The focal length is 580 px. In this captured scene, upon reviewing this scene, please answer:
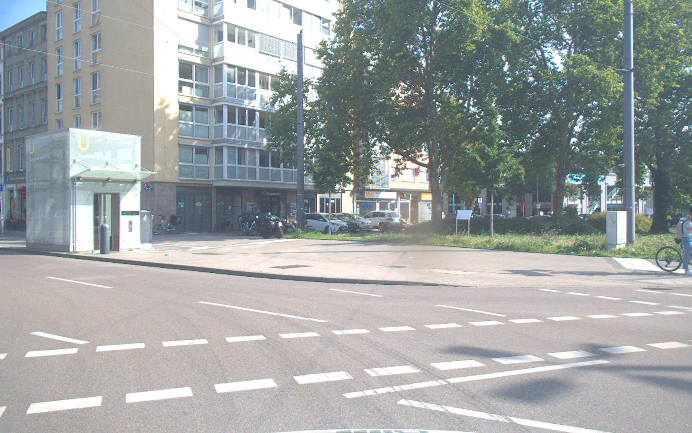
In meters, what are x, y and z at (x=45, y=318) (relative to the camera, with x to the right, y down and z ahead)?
(-3.70, 1.21, 7.03)

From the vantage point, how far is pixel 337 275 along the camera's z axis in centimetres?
1258

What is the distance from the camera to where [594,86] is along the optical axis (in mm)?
32989

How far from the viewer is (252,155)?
42.3 meters

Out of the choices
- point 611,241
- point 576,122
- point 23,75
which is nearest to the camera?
point 611,241

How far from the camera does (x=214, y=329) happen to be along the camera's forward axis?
21.3ft

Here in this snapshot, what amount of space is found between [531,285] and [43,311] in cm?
815

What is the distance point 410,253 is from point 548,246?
17.9 feet

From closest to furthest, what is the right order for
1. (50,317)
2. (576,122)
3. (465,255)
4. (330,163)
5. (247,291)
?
(50,317) → (247,291) → (465,255) → (330,163) → (576,122)

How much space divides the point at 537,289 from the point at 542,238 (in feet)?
37.8

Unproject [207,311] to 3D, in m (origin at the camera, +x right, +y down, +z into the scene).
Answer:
(-1.91, 1.24, 7.70)

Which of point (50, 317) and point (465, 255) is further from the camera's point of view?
point (465, 255)

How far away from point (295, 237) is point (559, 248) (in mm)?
11018

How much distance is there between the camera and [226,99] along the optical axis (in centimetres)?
4029

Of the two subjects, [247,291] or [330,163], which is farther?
[330,163]

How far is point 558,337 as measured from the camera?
6.22 metres

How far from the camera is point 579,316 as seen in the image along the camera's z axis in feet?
24.9

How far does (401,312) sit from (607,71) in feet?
82.1

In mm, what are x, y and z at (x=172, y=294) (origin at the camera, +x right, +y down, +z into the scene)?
(-2828, 1232, 9171)

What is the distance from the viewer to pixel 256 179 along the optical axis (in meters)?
42.3

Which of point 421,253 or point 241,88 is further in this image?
point 241,88

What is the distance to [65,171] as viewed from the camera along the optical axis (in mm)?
20987

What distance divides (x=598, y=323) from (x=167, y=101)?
1399 inches
